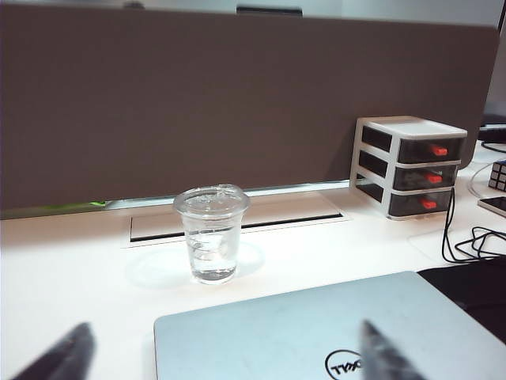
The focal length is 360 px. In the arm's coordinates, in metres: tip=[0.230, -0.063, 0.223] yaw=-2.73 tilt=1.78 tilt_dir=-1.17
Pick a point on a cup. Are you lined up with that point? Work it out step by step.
Cup: pixel (211, 233)
Going straight down, the gripper lands: below the picture
Gap right in the picture ≈ -0.049 m
Gap up in the picture ≈ 0.313 m
Picture right, in the arm's axes = (cos(yaw), sin(yaw)) = (cos(-2.73), sin(-2.73)) = (-0.916, -0.400)
Picture up, in the arm's axes = (-sin(yaw), cos(yaw)) = (0.400, -0.916)
Move = gap right · picture right + gap up · picture up = -0.049 · (-0.916, -0.400) + 0.313 · (0.400, -0.916) = (0.170, -0.267) m
New position = tip + move = (0.230, -0.063) + (0.170, -0.267) = (0.400, -0.330) m
Distance to move = √(0.170² + (-0.267)²) = 0.317 m
Lined up (within 0.02 m)? 0.317 ≥ 0.02, so no
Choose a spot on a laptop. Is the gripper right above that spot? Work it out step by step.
Laptop: pixel (315, 332)
Going straight down, the gripper lands: below the picture
Gap right in the picture ≈ 0.064 m
Gap up in the picture ≈ 0.220 m
Picture right, in the arm's axes = (cos(yaw), sin(yaw)) = (cos(-2.73), sin(-2.73)) = (-0.916, -0.400)
Picture up, in the arm's axes = (-sin(yaw), cos(yaw)) = (0.400, -0.916)
Move = gap right · picture right + gap up · picture up = 0.064 · (-0.916, -0.400) + 0.220 · (0.400, -0.916) = (0.029, -0.227) m
New position = tip + move = (0.230, -0.063) + (0.029, -0.227) = (0.259, -0.290) m
Distance to move = √(0.029² + (-0.227)²) = 0.229 m
Lined up (within 0.02 m)? 0.229 ≥ 0.02, so no
